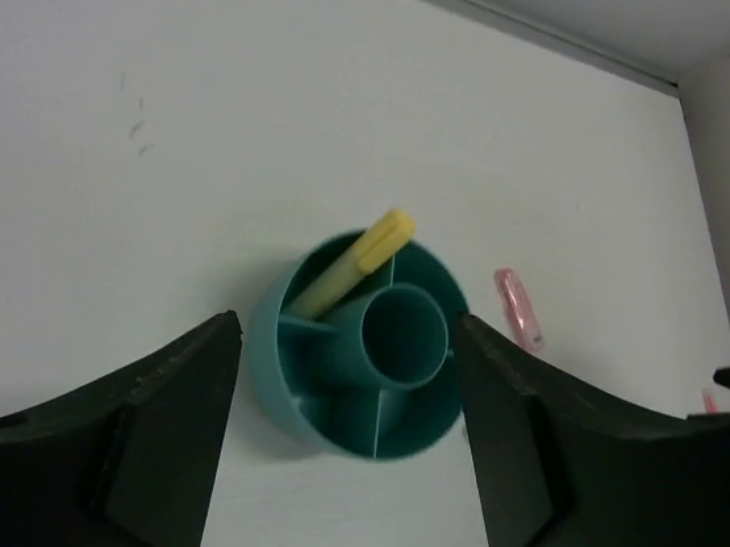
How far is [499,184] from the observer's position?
0.545 metres

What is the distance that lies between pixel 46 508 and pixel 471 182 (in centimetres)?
50.4

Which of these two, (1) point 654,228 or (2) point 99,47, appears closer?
(2) point 99,47

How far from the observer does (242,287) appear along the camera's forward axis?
391mm

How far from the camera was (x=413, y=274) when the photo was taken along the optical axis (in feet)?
1.224

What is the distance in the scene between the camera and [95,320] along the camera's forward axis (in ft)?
1.116

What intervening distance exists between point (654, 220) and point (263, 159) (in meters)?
0.520

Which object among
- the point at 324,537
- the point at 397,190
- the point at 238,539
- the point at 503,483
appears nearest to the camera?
the point at 503,483

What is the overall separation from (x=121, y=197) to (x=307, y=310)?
0.158m

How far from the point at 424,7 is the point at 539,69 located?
17.2cm

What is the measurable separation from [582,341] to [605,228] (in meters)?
0.153

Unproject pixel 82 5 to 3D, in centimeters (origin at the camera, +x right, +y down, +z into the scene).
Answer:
(-21.4, -20.3, 38.3)

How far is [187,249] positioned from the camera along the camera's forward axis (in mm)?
379

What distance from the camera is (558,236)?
1.870ft

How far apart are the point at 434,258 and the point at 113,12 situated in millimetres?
312

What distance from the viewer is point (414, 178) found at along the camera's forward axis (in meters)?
0.494

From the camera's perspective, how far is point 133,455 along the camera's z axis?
83 mm

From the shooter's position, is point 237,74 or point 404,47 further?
point 404,47

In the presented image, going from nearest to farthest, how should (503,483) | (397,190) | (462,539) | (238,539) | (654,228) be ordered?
(503,483) < (238,539) < (462,539) < (397,190) < (654,228)

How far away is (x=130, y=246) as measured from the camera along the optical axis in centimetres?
36.0

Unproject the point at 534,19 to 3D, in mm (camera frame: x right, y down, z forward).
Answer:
(225, -338, 668)

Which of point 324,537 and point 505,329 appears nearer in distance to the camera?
point 324,537

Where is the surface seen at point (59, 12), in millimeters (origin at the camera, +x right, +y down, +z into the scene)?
(-226, -193, 374)
